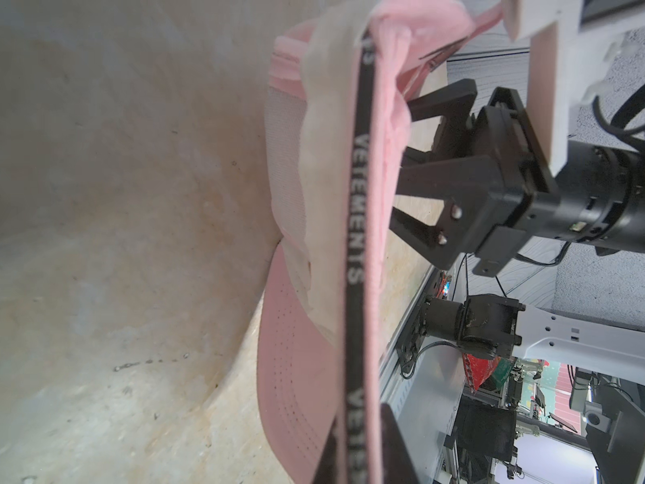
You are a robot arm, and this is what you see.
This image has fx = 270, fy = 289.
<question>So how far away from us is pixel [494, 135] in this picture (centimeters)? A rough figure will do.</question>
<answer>Its depth is about 13 centimeters.</answer>
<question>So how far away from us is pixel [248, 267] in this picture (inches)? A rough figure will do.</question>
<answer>The camera is 8 inches from pixel [248, 267].</answer>
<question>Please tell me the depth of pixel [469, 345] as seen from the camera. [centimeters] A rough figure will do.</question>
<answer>About 38 centimeters from the camera.</answer>
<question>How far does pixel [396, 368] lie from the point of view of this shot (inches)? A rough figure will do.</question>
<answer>The camera is 15 inches from pixel [396, 368].</answer>
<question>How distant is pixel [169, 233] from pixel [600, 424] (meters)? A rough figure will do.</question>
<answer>~0.93 meters</answer>
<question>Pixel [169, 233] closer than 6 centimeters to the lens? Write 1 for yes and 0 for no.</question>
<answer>0</answer>
